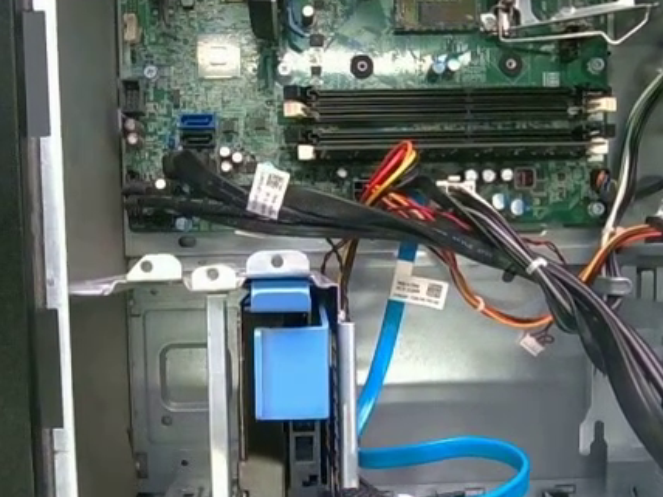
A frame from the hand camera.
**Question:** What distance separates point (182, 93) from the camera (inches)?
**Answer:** 12.0 inches.

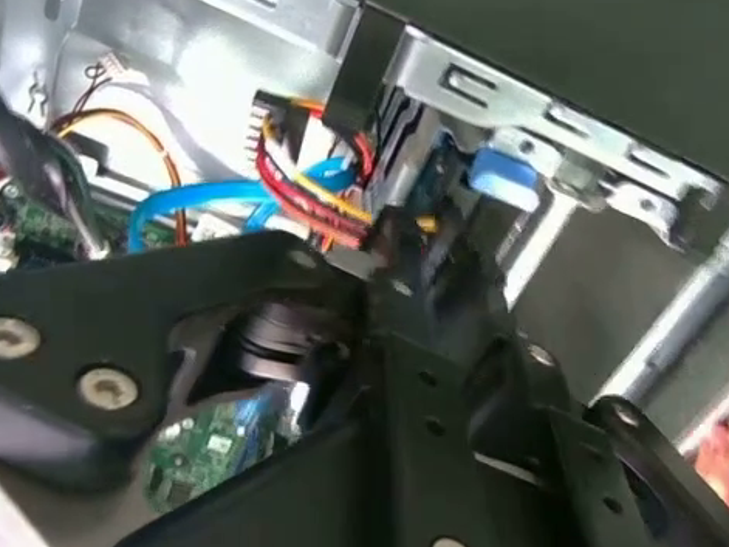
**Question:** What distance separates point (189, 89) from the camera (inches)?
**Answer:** 11.6 inches.

